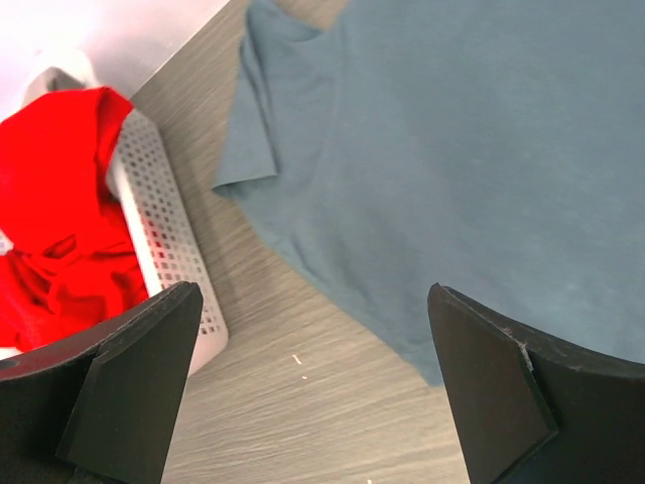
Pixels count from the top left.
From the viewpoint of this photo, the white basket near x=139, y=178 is 367 millimetres away.
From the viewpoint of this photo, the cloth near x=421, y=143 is 314 millimetres away.
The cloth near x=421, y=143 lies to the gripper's right.
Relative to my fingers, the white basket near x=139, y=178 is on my left.
